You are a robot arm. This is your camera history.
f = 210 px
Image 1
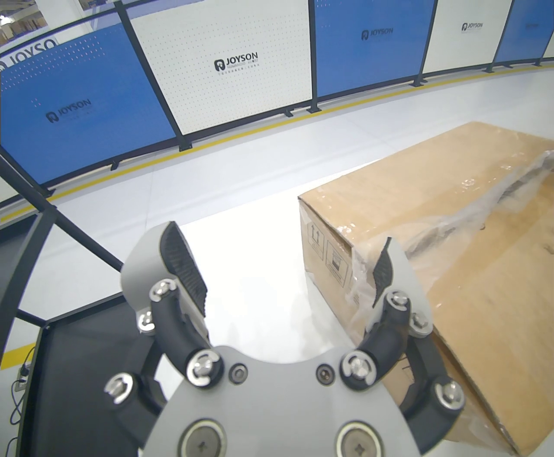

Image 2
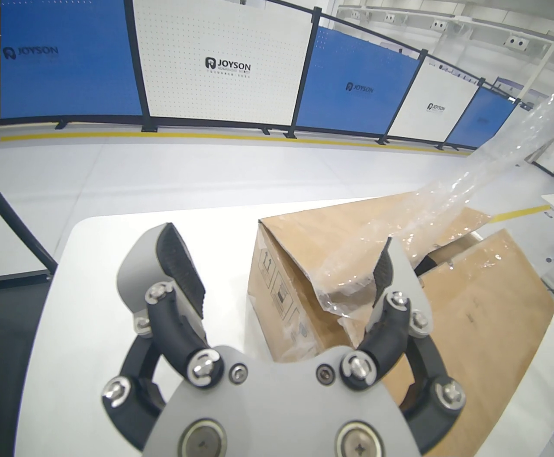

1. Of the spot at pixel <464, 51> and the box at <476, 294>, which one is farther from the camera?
The spot at pixel <464, 51>.
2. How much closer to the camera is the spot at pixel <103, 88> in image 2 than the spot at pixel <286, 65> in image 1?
0.36 m.
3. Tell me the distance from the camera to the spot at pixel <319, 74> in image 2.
2.07 m.
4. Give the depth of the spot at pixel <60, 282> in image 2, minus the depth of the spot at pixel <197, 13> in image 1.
-1.19 m.
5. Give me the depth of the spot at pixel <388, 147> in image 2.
2.91 m.
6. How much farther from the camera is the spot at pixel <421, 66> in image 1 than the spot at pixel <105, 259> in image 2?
2.05 m.
